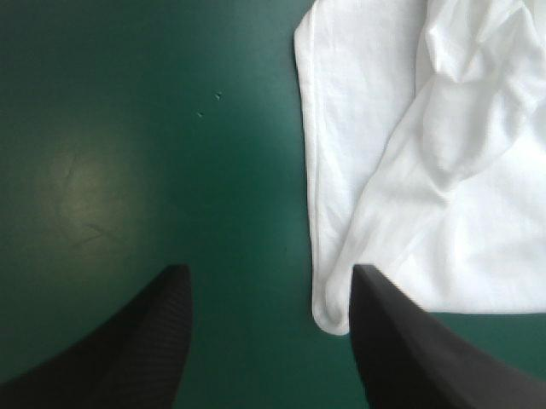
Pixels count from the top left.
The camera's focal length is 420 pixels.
<question>Next target the white cloth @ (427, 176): what gripper-frame move gets the fingertips there?
[A] right by 7.6 centimetres; up by 0.2 centimetres; forward by 9.2 centimetres
[B] left by 7.6 centimetres; up by 0.2 centimetres; forward by 9.2 centimetres</question>
<answer>A</answer>
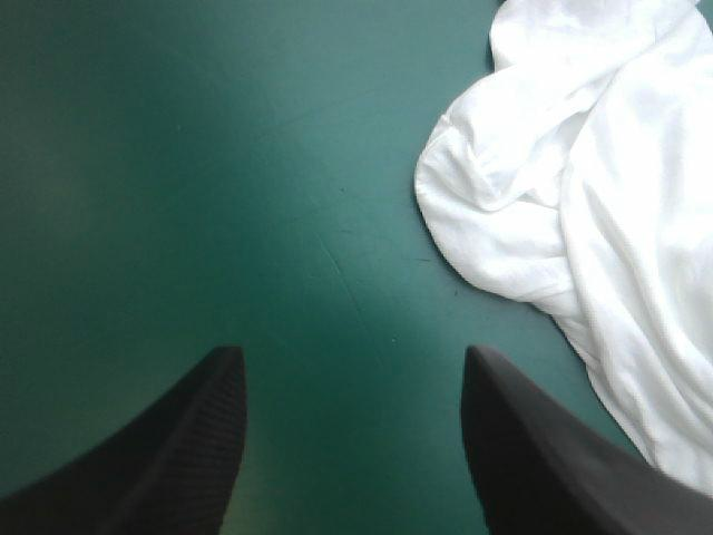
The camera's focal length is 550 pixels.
<question>Next target the white cloth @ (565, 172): what gripper-frame move gets the fingertips there?
[A] left by 11.1 centimetres; up by 0.3 centimetres; forward by 18.1 centimetres
[B] right by 11.1 centimetres; up by 0.3 centimetres; forward by 18.1 centimetres</question>
<answer>B</answer>
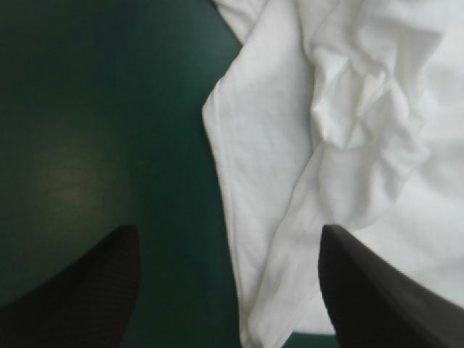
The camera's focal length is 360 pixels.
<question>Next target the white cloth @ (334, 122): what gripper-frame move gets the fingertips there?
[A] left by 5.7 centimetres; up by 2.0 centimetres; forward by 8.8 centimetres
[B] right by 5.7 centimetres; up by 2.0 centimetres; forward by 8.8 centimetres</question>
<answer>B</answer>
